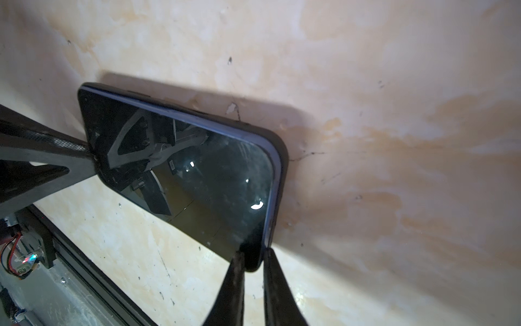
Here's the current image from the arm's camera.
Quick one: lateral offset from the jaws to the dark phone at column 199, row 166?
Should be 2.6 cm left.
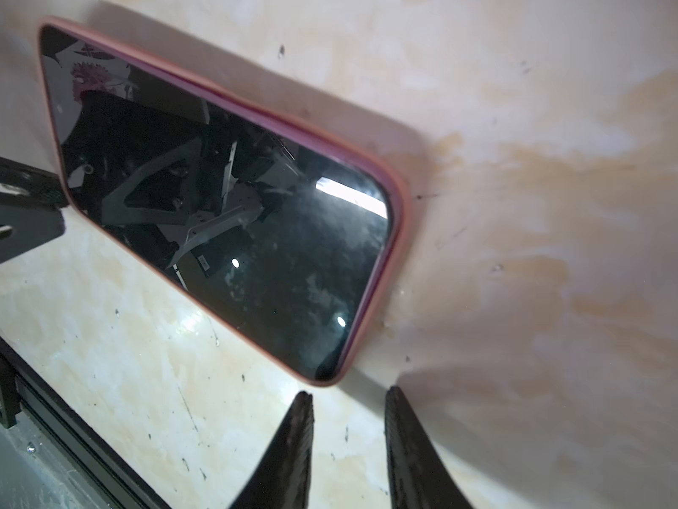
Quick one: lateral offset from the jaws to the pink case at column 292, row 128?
Should be 1.3 cm left.
